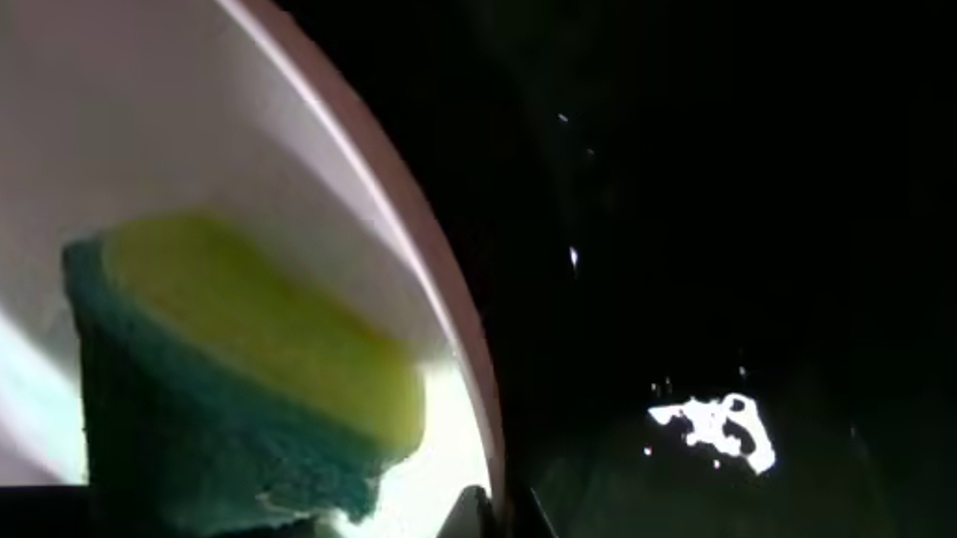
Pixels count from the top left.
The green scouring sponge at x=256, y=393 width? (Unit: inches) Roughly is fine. roughly 2 in
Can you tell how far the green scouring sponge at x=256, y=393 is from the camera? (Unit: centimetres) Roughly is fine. roughly 9 cm
